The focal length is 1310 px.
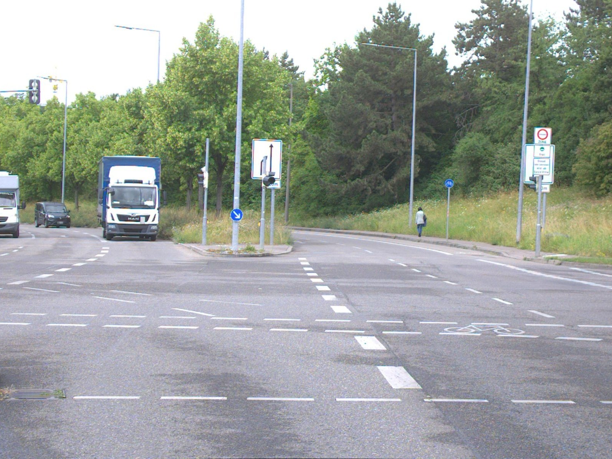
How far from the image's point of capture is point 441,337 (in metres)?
15.8

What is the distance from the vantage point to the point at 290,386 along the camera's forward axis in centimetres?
1112

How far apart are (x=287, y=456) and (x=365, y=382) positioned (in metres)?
3.48

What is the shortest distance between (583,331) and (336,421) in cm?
827

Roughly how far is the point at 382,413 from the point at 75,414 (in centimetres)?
226

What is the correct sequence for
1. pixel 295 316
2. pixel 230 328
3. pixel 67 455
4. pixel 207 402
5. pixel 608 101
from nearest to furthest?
pixel 67 455 < pixel 207 402 < pixel 230 328 < pixel 295 316 < pixel 608 101

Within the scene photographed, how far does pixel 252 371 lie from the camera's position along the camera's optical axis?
39.6 feet

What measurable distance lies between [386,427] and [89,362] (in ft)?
14.0

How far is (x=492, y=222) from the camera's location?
68.1 metres

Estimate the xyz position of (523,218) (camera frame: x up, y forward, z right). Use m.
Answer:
(0.55, 69.51, 11.50)

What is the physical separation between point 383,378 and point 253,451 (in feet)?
11.9

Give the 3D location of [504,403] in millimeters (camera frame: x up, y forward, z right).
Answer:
(-1353, 10283, 1551)

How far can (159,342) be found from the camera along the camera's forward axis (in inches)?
574

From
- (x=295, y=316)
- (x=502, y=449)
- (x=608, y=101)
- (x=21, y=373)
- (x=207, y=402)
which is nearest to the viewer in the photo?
(x=502, y=449)

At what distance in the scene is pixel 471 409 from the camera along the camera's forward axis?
9.93 m

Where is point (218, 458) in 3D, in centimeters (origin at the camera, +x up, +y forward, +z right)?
(-137, 791, -53)

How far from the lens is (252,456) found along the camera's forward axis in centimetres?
812

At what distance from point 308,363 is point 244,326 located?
421 cm

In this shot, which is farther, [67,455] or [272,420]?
[272,420]

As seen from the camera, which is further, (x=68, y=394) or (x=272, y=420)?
(x=68, y=394)

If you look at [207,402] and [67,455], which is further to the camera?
[207,402]

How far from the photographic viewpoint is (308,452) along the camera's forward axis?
8.11 m

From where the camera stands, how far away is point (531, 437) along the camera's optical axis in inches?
348
